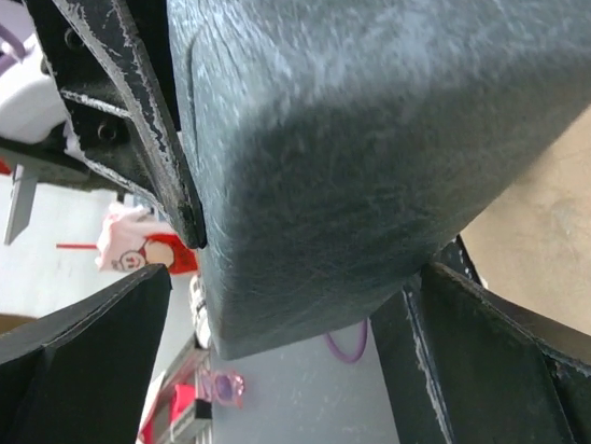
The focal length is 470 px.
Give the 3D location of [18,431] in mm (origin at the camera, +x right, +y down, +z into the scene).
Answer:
(-42, 31, 70)

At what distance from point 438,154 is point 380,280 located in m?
0.069

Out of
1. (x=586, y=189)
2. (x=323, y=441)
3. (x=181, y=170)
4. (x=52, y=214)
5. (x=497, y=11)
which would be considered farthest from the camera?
(x=52, y=214)

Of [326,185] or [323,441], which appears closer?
[326,185]

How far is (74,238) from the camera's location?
270.0 centimetres

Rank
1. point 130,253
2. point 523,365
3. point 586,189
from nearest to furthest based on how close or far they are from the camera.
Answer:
point 523,365
point 586,189
point 130,253

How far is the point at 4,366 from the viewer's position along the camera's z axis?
69 millimetres

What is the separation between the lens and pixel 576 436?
0.066 meters

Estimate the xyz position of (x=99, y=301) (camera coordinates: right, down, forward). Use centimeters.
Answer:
(-4.5, 1.8, 10.8)

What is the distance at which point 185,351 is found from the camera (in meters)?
0.802

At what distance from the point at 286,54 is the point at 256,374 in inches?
22.54

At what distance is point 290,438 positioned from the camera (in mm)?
484

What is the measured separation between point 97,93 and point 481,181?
11.3cm

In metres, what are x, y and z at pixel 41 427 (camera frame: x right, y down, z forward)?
(-0.042, 0.034, 0.076)

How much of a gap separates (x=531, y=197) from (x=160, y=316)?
24.3cm

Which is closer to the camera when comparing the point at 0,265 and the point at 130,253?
the point at 130,253

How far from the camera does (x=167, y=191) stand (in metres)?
0.108

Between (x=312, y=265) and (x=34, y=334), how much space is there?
0.057m

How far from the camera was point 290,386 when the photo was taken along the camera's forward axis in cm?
50.3

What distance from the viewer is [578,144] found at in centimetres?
26.8

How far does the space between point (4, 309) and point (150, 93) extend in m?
2.669

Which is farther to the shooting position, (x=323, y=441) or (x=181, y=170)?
(x=323, y=441)

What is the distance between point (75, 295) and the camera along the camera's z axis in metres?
2.509
